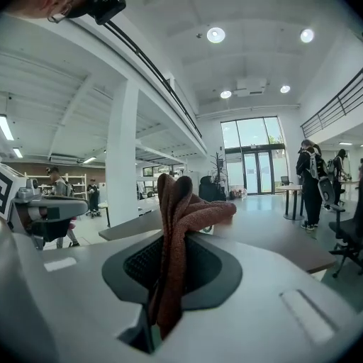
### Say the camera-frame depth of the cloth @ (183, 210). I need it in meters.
0.10 m or so.

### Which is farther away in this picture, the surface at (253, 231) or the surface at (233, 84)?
The surface at (233, 84) is farther.

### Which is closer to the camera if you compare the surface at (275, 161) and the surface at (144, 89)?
Going with the surface at (144, 89).

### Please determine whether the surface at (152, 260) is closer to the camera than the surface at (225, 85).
yes

